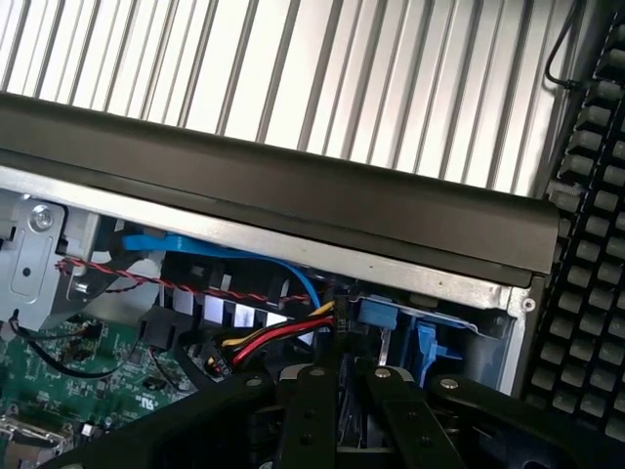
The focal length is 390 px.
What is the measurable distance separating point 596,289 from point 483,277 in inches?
7.10

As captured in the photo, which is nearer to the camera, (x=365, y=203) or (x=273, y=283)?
(x=365, y=203)

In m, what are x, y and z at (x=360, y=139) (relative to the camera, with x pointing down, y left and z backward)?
(-0.089, -0.043, -0.342)

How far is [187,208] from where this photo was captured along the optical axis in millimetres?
171

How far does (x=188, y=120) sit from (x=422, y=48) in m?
0.224

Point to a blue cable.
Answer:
(196,244)

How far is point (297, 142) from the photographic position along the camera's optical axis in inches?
13.78

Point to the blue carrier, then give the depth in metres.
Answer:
(391, 315), 0.166 metres

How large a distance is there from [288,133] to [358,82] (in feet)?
0.257

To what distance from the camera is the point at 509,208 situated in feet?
0.495

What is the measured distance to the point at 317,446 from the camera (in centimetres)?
7.1

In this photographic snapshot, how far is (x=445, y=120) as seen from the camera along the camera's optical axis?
33.3 cm

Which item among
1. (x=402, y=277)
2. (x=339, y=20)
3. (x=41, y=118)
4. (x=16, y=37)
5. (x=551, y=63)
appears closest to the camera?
(x=402, y=277)

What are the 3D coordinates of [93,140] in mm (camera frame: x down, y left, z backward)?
(-46, 102, -178)

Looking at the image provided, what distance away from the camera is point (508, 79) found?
1.073 feet

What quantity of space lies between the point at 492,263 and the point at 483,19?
0.285 m

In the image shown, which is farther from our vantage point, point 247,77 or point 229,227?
point 247,77

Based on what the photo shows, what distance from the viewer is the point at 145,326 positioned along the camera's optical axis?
25.3 centimetres

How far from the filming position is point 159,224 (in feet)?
0.564
